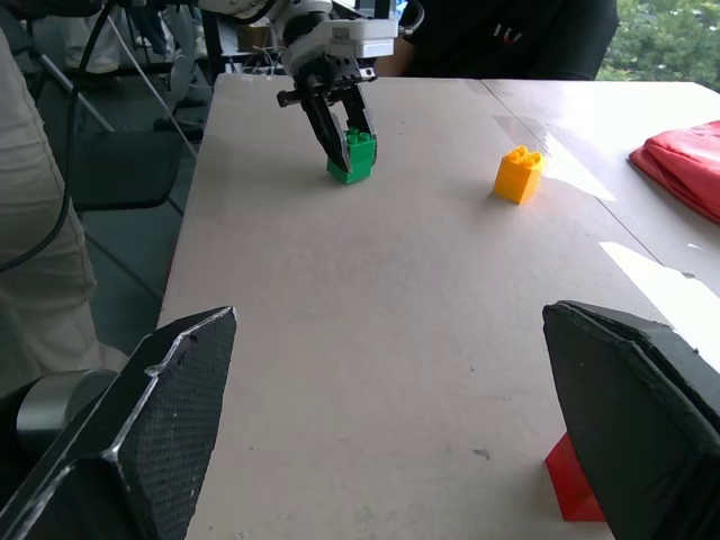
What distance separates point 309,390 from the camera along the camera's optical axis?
253mm

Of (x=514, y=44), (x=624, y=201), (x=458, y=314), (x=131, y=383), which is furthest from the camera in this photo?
(x=514, y=44)

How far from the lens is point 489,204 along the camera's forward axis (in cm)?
41.7

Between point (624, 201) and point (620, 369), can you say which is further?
point (624, 201)

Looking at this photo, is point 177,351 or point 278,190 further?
point 278,190

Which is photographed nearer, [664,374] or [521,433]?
[664,374]

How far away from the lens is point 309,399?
0.815 feet

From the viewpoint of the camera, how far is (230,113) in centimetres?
53.3

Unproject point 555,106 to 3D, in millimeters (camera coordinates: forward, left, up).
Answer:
(630, -290, 240)

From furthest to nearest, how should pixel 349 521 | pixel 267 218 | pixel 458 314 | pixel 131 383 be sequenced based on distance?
pixel 267 218
pixel 458 314
pixel 349 521
pixel 131 383

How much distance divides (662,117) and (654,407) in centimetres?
72.5

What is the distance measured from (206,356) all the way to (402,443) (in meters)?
0.175

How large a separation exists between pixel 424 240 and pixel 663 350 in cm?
30.4

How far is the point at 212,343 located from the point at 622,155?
0.575 metres

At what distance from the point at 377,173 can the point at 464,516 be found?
12.66 inches

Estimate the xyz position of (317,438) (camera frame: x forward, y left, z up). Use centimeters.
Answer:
(23.2, 1.9, -8.7)

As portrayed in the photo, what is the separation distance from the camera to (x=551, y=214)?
1.354 feet

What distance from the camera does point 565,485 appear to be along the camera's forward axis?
21.1 cm

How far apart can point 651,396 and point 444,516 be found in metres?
0.173

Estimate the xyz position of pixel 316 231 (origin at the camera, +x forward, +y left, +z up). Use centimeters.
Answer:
(36.9, 3.1, 3.4)

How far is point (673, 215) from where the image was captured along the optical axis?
42.6cm

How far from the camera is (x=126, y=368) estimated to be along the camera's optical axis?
0.068 m

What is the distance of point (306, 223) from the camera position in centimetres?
37.6
